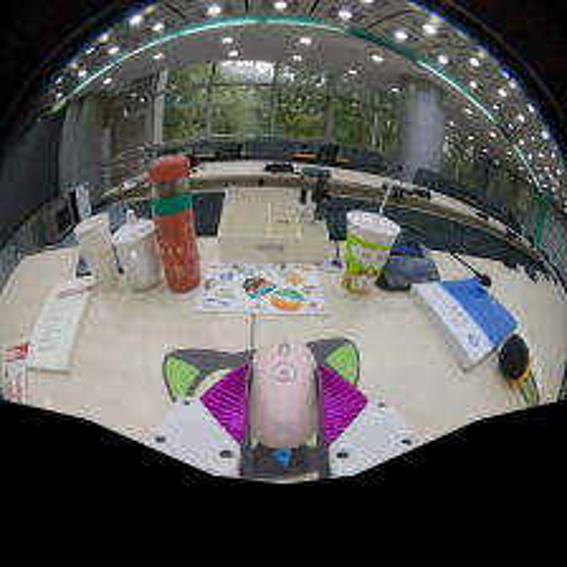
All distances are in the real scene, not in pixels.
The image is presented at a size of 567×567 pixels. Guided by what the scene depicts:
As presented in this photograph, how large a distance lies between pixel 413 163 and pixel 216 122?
3.904 meters

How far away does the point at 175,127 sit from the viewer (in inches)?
132.39

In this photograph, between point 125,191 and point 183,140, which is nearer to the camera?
point 125,191

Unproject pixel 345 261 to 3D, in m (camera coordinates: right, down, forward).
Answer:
(0.102, -0.034, 0.355)

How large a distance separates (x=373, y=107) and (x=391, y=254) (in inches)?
213.24

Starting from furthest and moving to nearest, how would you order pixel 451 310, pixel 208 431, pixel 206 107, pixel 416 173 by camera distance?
pixel 206 107
pixel 416 173
pixel 451 310
pixel 208 431

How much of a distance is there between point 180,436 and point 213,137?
504.2cm

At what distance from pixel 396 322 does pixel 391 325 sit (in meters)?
0.013

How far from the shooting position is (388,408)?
83mm

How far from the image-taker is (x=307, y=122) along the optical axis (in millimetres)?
3836

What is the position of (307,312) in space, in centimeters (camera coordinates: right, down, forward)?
(3.7, 4.6, 34.0)

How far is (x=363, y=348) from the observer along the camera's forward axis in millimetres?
289

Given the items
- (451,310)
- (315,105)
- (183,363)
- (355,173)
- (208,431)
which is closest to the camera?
(208,431)

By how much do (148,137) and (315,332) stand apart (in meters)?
5.100

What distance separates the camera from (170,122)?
3249mm

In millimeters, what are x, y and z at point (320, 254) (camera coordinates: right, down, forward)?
(74, -58, 446)

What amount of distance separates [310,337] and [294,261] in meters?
0.191

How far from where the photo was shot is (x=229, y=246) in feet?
1.379

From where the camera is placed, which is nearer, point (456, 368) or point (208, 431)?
point (208, 431)

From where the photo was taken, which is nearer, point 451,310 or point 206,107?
point 451,310

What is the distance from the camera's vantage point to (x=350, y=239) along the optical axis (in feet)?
1.073

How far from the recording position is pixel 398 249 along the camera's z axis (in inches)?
17.28

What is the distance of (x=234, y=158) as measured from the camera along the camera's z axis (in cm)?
219.6
